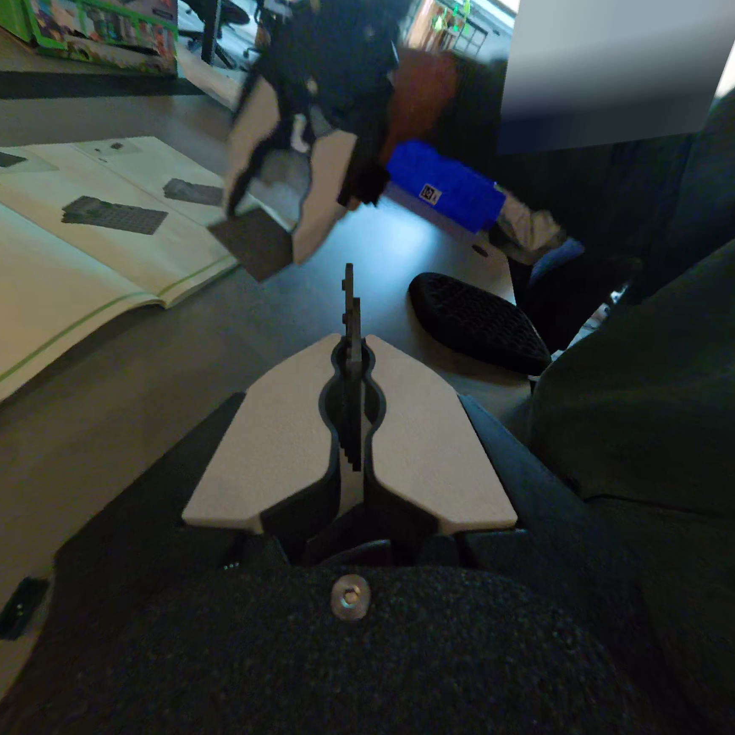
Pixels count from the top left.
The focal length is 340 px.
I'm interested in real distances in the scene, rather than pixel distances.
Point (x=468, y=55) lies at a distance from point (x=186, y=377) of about 0.31 m.
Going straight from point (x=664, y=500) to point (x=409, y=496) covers 0.19 m.
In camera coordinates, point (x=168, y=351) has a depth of 0.20 m.
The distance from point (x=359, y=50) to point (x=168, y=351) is 0.21 m.
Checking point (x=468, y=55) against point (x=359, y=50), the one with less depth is point (x=359, y=50).
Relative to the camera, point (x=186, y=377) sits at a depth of 0.20 m.
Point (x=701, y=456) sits 0.18 m from the camera.
